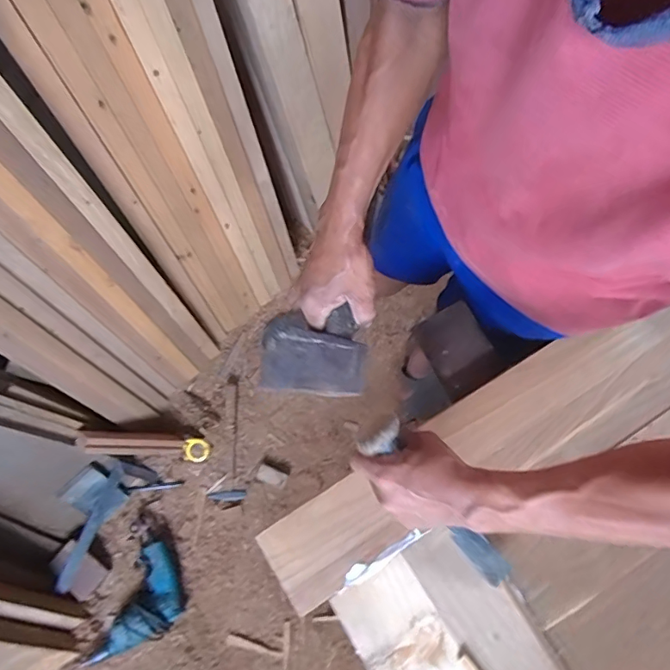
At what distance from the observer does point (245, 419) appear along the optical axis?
1.246 meters

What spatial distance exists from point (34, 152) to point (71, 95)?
0.154 m

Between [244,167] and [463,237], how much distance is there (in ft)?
1.949

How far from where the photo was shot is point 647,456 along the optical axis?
0.389m

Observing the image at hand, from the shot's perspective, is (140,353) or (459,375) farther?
(140,353)

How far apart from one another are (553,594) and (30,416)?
0.996 metres

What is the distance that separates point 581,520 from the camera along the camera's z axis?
0.397 meters

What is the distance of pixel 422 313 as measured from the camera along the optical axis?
1347 mm

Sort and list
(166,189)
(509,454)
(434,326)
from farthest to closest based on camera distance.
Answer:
(166,189) → (434,326) → (509,454)

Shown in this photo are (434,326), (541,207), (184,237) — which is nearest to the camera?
(541,207)

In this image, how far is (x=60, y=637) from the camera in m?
1.023

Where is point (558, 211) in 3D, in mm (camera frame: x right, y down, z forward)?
(144, -80, 319)

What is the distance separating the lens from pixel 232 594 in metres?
1.134

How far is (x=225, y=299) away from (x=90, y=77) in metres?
0.554

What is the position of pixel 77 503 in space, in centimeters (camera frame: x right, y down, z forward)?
(-56.9, 37.2, 109.6)

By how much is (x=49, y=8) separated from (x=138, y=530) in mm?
1008

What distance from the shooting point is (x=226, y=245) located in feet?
3.607

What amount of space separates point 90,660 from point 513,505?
3.423 feet

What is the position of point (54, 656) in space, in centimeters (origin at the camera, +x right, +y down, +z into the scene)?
(-57.6, 66.1, 101.8)

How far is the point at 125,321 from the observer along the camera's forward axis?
993 mm

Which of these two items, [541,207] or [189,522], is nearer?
[541,207]

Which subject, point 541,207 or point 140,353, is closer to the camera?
point 541,207

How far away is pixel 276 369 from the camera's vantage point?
53.1cm
